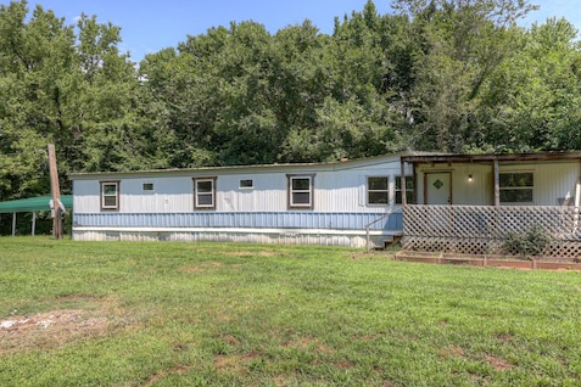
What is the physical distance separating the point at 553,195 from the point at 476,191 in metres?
2.12

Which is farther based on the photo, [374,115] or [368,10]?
[368,10]

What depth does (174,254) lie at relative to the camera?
10232 mm

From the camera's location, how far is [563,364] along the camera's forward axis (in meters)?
2.87

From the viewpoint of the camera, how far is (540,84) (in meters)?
14.9

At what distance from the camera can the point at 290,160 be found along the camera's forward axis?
19.2 m

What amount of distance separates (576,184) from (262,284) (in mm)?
9576

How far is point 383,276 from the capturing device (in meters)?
6.63

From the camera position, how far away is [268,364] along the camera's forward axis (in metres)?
3.21

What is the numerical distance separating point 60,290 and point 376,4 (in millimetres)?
20962

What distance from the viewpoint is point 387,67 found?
60.5 ft

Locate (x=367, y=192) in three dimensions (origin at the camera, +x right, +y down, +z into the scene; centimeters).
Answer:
(247, -1, 1163)

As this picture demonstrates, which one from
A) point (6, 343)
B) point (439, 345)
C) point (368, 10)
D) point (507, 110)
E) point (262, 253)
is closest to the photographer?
point (439, 345)

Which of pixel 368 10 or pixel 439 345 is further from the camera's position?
pixel 368 10

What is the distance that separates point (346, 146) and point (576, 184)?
946 centimetres

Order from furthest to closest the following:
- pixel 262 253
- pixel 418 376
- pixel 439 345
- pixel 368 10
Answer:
pixel 368 10 → pixel 262 253 → pixel 439 345 → pixel 418 376

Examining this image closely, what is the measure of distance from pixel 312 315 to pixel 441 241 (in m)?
5.94

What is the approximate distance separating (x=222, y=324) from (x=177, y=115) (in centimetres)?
2037

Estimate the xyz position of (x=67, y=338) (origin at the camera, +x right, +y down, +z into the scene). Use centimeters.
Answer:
(-228, 151, 405)

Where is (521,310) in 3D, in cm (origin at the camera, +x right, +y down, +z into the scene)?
(285, 144, 426)

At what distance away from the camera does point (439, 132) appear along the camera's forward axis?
52.7ft

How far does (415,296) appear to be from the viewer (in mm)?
5127
